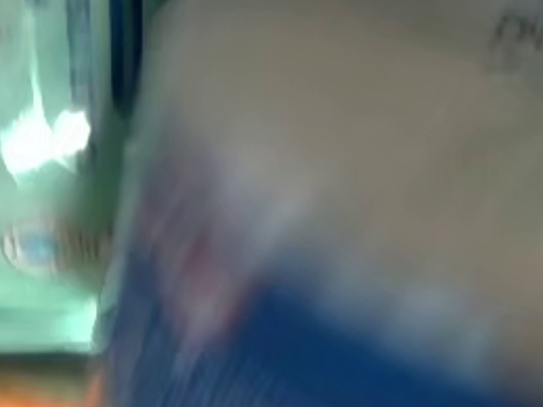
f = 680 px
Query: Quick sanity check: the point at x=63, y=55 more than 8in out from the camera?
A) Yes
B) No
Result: B
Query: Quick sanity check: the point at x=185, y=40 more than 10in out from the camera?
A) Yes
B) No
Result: B
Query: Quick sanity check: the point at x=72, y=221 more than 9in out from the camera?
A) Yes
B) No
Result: B
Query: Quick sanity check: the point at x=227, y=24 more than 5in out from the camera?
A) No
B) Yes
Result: A
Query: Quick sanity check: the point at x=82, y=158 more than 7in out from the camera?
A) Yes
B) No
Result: B
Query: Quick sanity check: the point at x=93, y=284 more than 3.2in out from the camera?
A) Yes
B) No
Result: A
